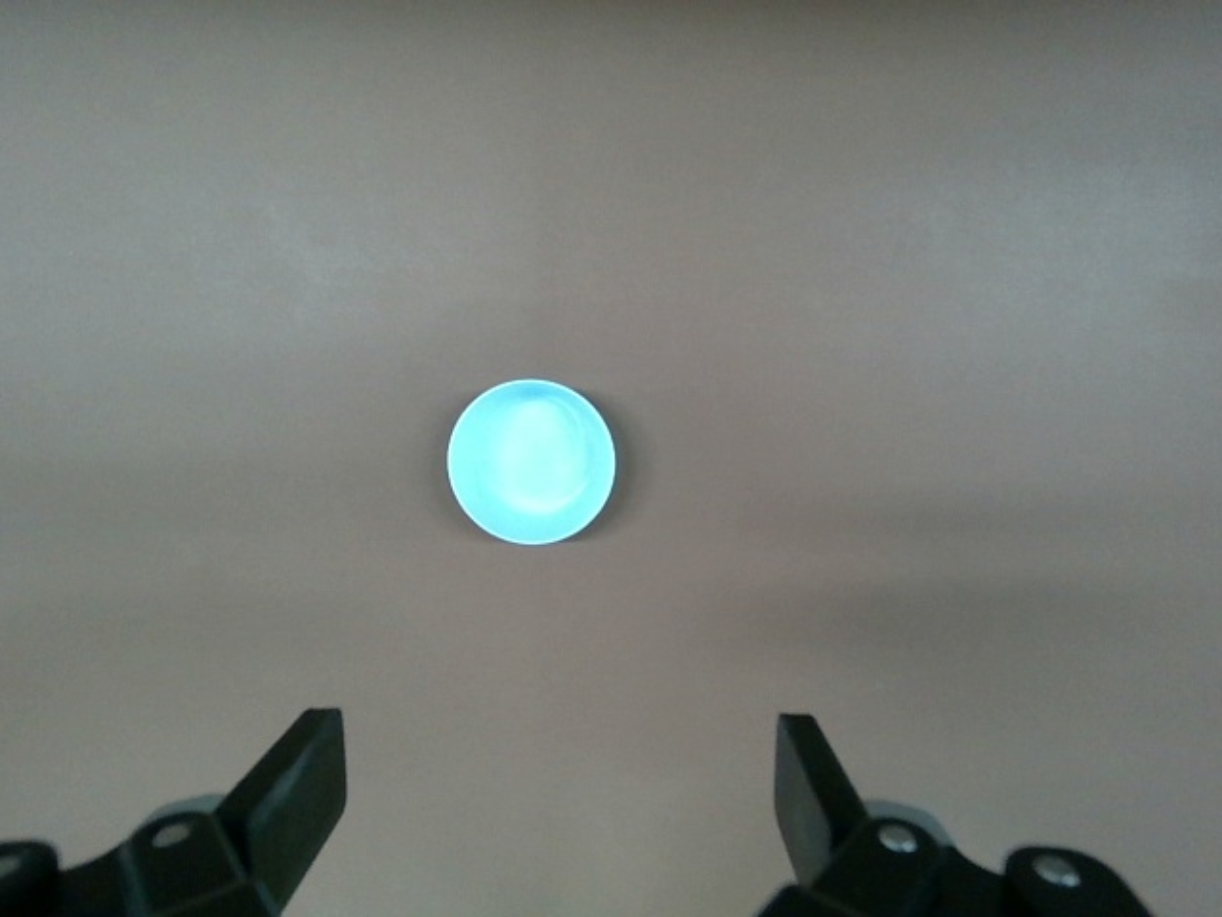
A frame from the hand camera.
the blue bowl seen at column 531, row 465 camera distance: 56.7cm
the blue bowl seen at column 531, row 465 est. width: 12.3cm
